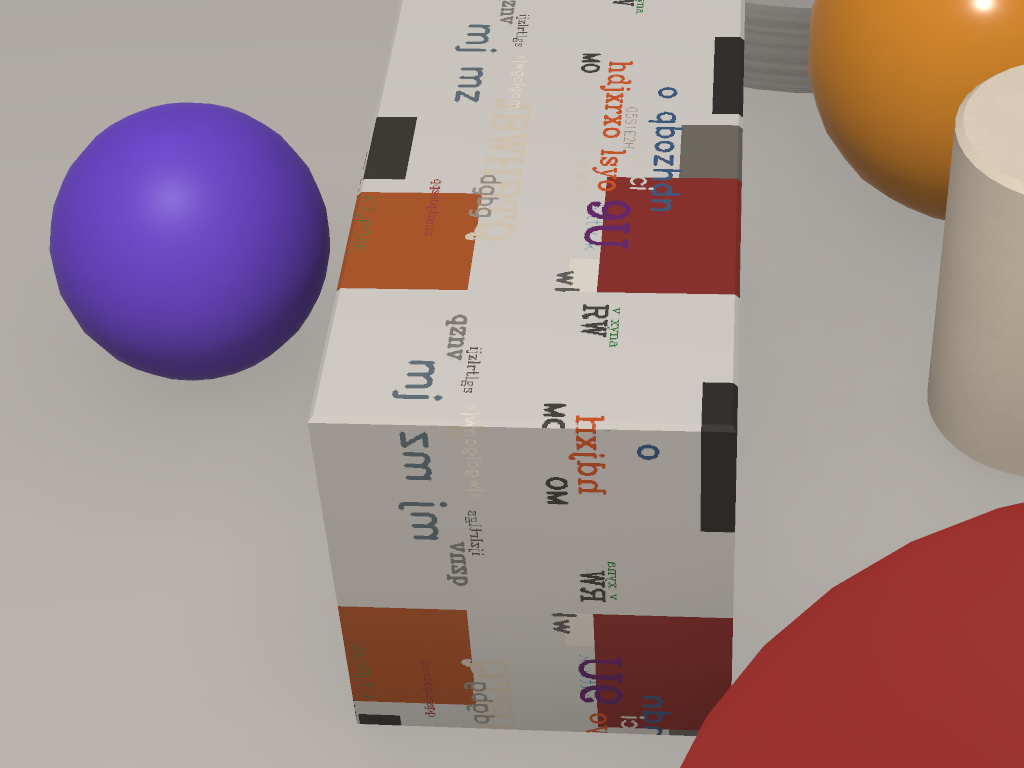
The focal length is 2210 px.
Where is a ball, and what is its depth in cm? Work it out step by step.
Position in the image: (189, 241)
Edges: (50, 241), (329, 241)
Span in pixels = 329 - 50 = 279 px
Actual span: about 5.5 cm
Depth = focal length * actual span / span in pixels = 2210 * 5.5 / 279 = 43.6 cm
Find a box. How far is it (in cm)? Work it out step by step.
Position in the image: (540, 370)
Edges: (321, 360), (737, 368)
Span in pixels = sqrt((737 - 321)^2 + (368 - 360)^2) = 416 px
Actual span: about 6.6 cm
Depth = focal length * actual span / span in pixels = 2210 * 6.6 / 416 = 35.1 cm
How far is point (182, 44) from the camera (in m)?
0.555
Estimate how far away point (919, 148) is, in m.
0.452
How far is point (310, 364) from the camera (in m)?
0.466
